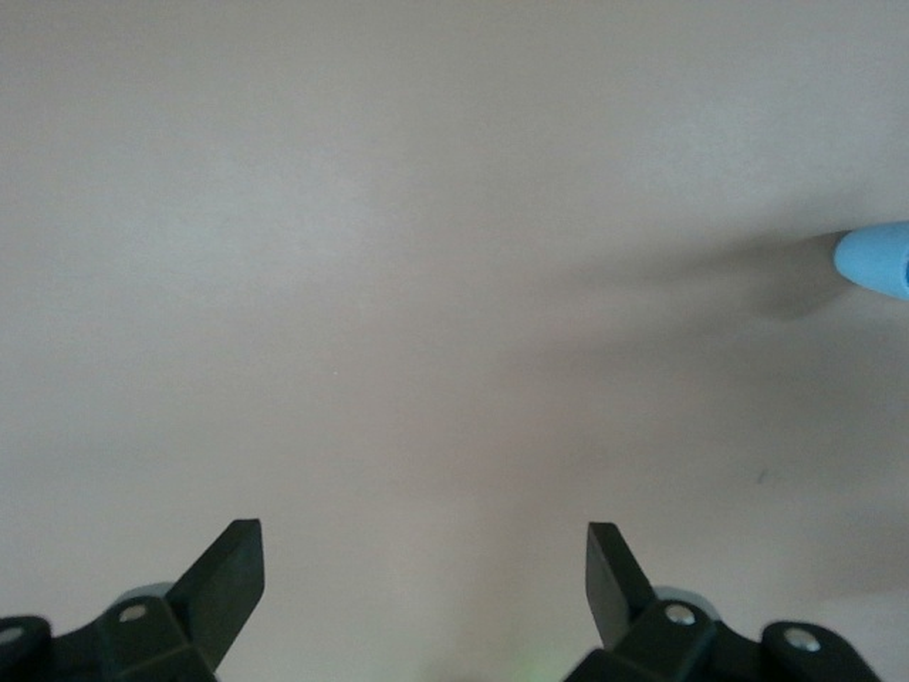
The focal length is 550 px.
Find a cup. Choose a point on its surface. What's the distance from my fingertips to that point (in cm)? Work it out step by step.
Where the fingertips would meet: at (424, 555), depth ≈ 16.4 cm
Cup: at (874, 260), depth ≈ 51.0 cm
Ahead = object depth − fingertip depth = 51.0 − 16.4 = 34.6 cm
Right of the fingertips ≈ 39.9 cm
Down from the fingertips ≈ -14.3 cm
Distance = √(ahead² + right² + down²) = √(34.6² + 39.9² + (-14.3)²) = 54.7 cm
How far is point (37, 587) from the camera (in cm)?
65.0
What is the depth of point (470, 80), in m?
0.544
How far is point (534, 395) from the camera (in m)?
0.608
